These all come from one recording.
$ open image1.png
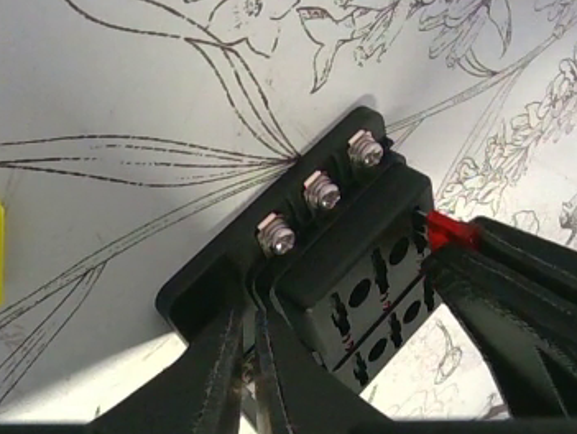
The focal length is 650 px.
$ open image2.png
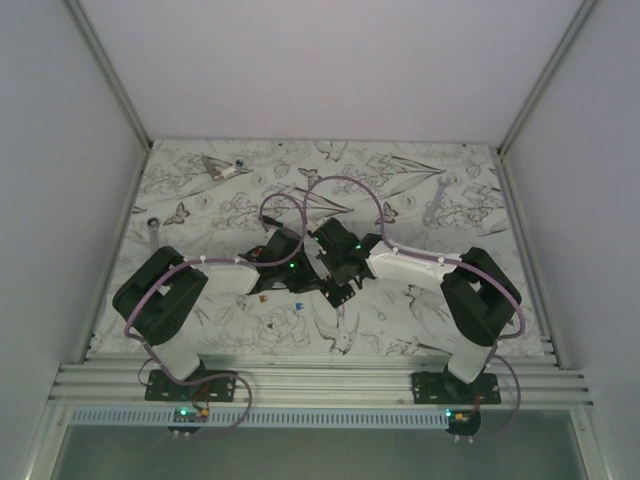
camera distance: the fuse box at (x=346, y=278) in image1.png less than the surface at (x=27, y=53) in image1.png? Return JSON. {"value": false}
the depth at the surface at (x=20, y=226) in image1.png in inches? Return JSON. {"value_in": 4.2}
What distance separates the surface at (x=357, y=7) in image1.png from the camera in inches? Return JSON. {"value_in": 5.6}
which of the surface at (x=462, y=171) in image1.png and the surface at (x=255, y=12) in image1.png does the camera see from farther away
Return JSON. {"value": "surface at (x=462, y=171) in image1.png"}
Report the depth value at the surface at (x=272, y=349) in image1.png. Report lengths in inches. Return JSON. {"value_in": 4.5}
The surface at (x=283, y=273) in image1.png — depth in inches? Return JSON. {"value_in": 5.8}
